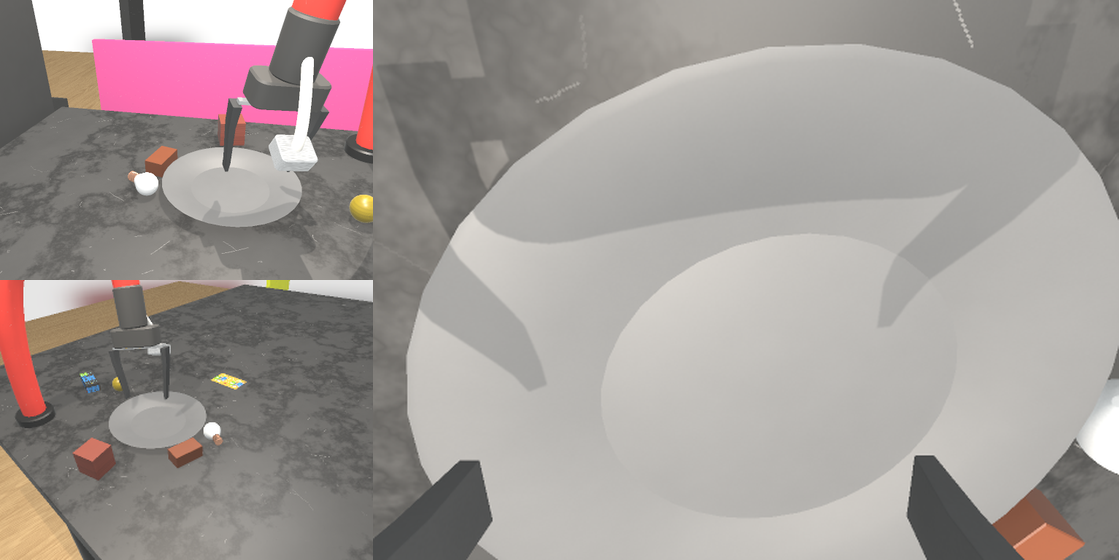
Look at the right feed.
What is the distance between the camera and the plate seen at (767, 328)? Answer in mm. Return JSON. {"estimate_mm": 139}
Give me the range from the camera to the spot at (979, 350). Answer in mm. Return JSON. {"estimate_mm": 154}
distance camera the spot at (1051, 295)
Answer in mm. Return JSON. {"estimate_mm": 138}
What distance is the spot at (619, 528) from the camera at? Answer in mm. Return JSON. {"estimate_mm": 163}
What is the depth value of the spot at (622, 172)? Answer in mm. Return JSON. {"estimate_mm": 99}
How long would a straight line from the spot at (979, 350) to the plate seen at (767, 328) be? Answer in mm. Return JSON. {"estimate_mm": 79}
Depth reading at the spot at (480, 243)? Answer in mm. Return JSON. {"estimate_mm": 98}
